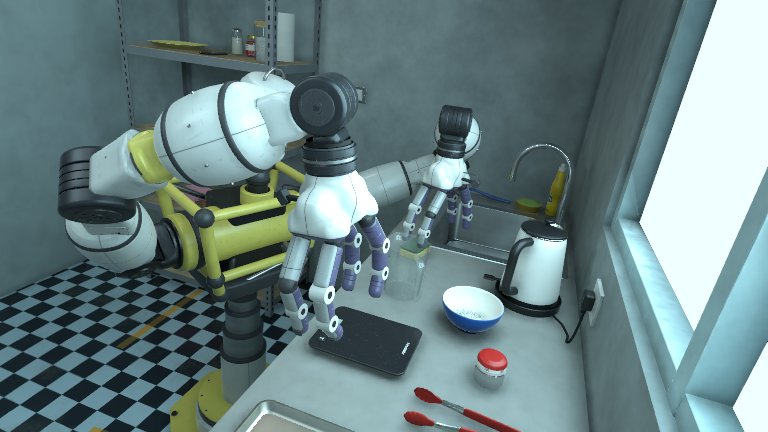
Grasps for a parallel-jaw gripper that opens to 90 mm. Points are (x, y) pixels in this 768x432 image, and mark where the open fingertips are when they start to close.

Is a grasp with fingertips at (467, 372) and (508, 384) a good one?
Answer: No

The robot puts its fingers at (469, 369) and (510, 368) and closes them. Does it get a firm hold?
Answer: Yes

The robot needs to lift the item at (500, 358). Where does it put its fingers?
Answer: [[470, 362], [510, 375]]

